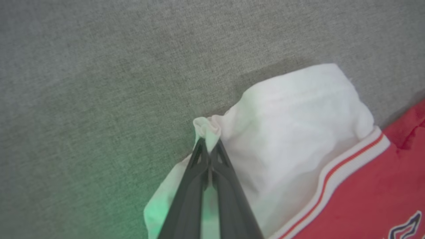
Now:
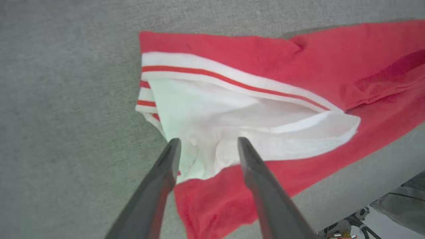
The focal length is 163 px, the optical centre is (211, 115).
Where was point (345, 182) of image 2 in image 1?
out of view
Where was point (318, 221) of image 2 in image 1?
out of view
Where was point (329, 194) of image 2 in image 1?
out of view
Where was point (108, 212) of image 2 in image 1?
out of view
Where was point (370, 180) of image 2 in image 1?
out of view
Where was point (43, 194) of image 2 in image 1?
out of view
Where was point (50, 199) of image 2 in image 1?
out of view
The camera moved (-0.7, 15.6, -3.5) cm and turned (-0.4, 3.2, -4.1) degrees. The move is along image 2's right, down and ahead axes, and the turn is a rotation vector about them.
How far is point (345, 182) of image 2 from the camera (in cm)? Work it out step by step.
In image 1: out of view, so can't triangulate
Estimated depth ~ 21.1 cm
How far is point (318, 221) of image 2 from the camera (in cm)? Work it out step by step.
In image 1: out of view, so can't triangulate
Estimated depth ~ 21.7 cm
